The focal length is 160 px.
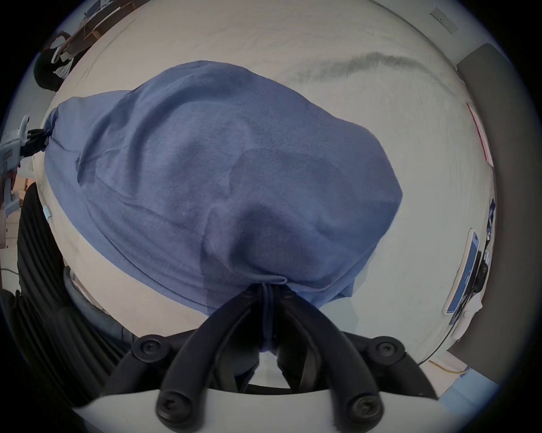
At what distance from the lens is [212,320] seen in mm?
63

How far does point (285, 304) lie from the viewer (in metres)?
0.080

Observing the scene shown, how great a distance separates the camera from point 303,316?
68mm

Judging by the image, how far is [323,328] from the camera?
5.8cm

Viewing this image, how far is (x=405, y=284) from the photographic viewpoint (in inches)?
5.41

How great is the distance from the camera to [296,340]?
62 millimetres

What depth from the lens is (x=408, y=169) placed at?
12.9 centimetres

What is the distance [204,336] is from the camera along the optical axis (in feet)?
0.169

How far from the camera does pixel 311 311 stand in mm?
71
